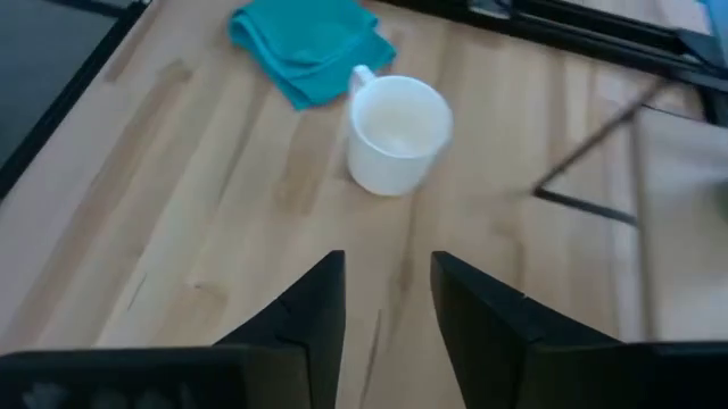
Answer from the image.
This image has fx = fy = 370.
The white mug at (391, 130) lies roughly 262 millimetres from the fingertips.
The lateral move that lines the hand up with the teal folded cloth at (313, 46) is 68 millimetres left.
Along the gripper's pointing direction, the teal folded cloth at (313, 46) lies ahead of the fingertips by 377 millimetres.
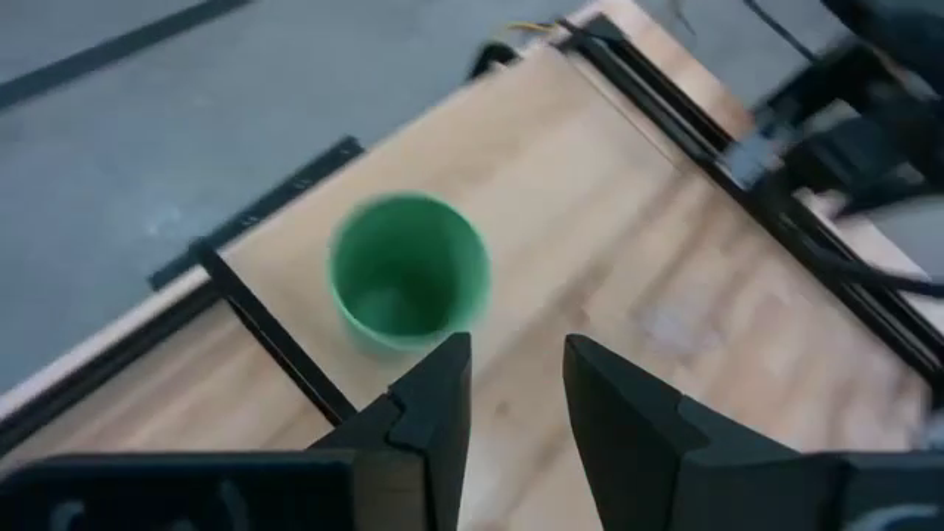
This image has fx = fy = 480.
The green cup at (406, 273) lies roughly 243 millimetres from the fingertips.
